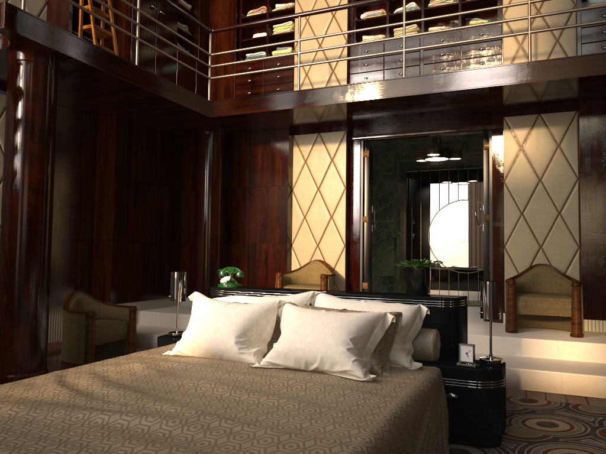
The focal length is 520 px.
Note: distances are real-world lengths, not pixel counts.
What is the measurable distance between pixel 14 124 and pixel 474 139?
4.94 m

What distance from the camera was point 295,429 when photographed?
1.50m

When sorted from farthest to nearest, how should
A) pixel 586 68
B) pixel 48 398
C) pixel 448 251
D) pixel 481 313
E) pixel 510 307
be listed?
pixel 448 251 > pixel 510 307 > pixel 586 68 > pixel 481 313 > pixel 48 398

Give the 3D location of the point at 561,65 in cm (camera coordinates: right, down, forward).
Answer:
(192, -120, 390)

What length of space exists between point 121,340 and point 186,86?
2846mm

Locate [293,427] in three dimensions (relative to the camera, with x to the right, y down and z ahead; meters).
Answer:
(-0.03, 0.58, 1.52)

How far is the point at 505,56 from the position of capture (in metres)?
4.77

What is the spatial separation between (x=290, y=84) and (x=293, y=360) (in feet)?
13.4

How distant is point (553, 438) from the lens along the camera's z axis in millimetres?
2525

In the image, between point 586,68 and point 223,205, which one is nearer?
point 586,68

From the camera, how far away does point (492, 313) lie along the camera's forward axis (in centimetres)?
249

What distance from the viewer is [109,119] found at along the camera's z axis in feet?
16.8

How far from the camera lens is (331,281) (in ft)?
16.0

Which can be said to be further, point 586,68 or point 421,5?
point 421,5

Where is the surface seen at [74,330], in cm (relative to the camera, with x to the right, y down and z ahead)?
(-175, 79, 402)

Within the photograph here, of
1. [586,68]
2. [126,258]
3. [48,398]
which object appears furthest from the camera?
[126,258]

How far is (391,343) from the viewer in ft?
7.74

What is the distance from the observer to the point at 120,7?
5.08 m

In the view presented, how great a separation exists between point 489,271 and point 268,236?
221 centimetres

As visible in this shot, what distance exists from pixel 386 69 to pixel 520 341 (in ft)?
9.53

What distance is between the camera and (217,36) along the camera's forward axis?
6.10 m

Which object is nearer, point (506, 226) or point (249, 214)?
point (506, 226)

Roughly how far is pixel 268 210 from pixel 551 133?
2.78m
